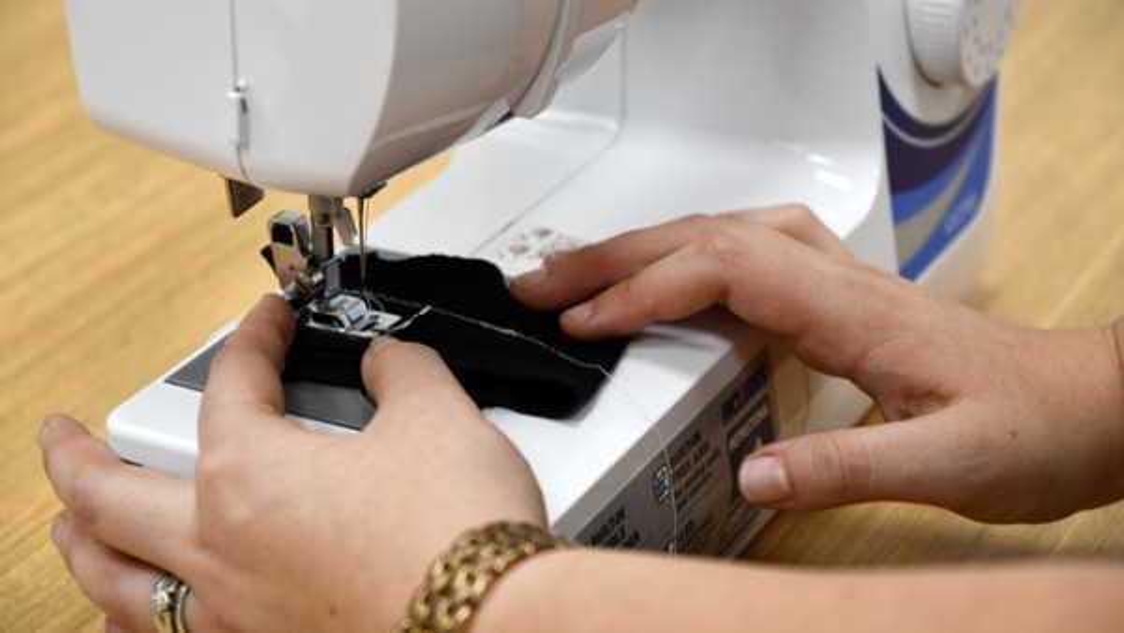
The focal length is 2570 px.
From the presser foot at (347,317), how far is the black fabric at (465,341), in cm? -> The presser foot at (347,317) and the black fabric at (465,341) sit about 3.1 centimetres from each other.
